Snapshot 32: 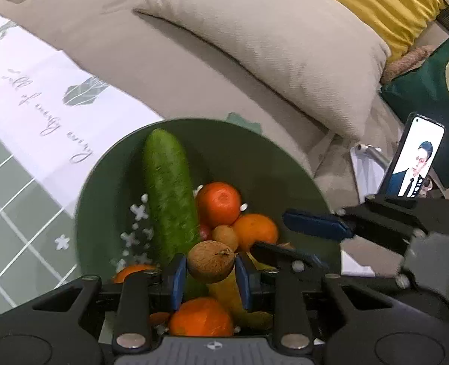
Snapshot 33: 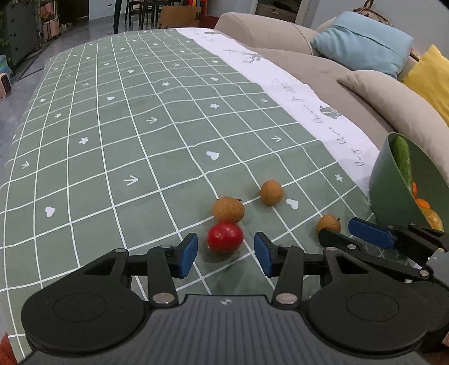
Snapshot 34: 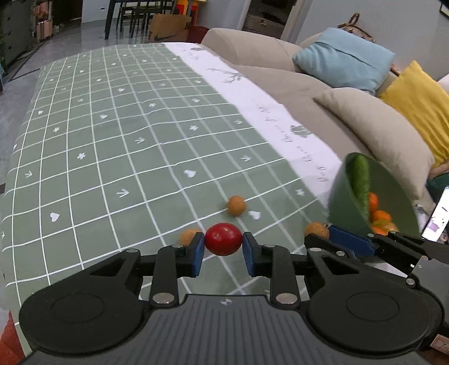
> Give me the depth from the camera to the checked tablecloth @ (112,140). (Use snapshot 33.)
0.227 m.
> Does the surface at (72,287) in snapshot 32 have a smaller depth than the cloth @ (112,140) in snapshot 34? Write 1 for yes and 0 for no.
1
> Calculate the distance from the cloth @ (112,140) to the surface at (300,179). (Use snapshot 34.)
0.313 m.
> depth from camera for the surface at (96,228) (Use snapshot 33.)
0.162 m.
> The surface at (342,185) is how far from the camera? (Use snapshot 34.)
0.249 m.
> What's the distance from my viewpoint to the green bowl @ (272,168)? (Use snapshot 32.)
0.245 m.
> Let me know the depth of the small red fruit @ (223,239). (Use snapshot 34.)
0.139 m.
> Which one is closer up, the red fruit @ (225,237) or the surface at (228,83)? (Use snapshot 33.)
The red fruit @ (225,237).
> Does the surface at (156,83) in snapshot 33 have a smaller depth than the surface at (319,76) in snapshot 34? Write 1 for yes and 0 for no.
1
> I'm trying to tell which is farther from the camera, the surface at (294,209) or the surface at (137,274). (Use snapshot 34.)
The surface at (294,209).
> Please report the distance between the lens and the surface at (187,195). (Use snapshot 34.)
0.262 m.
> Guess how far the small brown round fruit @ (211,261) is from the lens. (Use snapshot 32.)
0.141 m.
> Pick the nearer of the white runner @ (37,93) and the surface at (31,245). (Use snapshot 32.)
The surface at (31,245).
